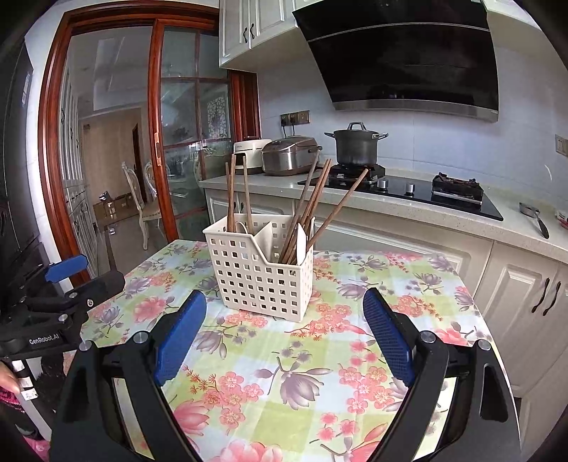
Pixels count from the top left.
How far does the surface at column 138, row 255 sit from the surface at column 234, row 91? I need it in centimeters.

around 210.0 cm

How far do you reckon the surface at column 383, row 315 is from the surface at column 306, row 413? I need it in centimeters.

around 18.8 cm

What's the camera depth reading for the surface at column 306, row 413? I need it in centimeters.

around 18.4 cm

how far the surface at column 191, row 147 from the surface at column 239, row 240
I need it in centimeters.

around 140.6 cm

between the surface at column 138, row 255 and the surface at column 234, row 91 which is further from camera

the surface at column 138, row 255

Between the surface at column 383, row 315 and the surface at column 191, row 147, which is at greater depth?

the surface at column 191, row 147

